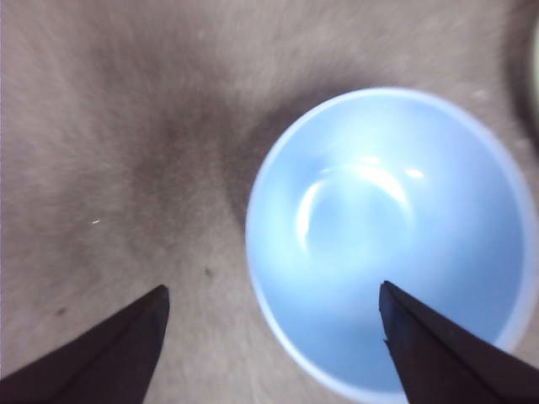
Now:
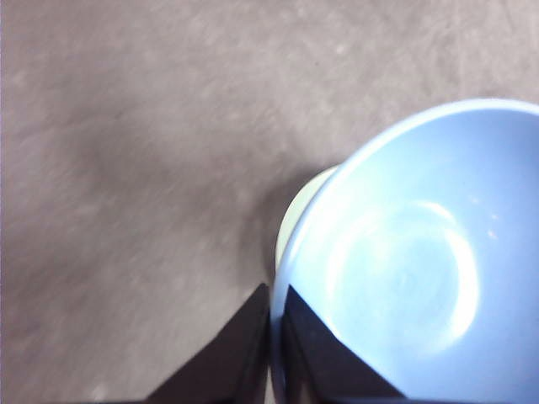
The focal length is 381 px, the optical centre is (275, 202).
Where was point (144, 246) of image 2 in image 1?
[364, 14]
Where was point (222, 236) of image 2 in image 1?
[456, 21]
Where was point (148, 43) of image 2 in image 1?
out of view
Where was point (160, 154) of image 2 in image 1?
out of view
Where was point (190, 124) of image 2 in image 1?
out of view
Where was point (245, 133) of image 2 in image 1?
out of view
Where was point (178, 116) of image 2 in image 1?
out of view
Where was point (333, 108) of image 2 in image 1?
out of view
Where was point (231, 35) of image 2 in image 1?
out of view
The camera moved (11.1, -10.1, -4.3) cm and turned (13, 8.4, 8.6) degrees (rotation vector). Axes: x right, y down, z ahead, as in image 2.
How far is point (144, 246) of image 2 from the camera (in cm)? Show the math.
Same point in image 1: (364, 14)
Lens distortion: small
With the camera's turn undone = (364, 14) rotated by (-13, -8.4, -8.6) degrees = (282, 108)
Parallax in x = 282 - 144 = 138 px
Pixels from centre = 282 - 275 = 7 px
Depth = (focal length · move right - pixels from centre · move ahead) / parallax = (381 · 11.1 - 7 · (-4.3)) / 138 = (4229.1 - (-30.1)) / 138 = 4259.2 / 138 = 30.9 cm
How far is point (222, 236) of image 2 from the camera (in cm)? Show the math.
Same point in image 1: (456, 21)
Lens distortion: small
With the camera's turn undone = (456, 21) rotated by (-13, -8.4, -8.6) degrees = (362, 107)
Parallax in x = 362 - 222 = 140 px
Pixels from centre = 362 - 275 = 87 px
Depth = (focal length · move right - pixels from centre · move ahead) / parallax = (381 · 11.1 - 87 · (-4.3)) / 140 = (4229.1 - (-374.1)) / 140 = 4603.2 / 140 = 32.9 cm
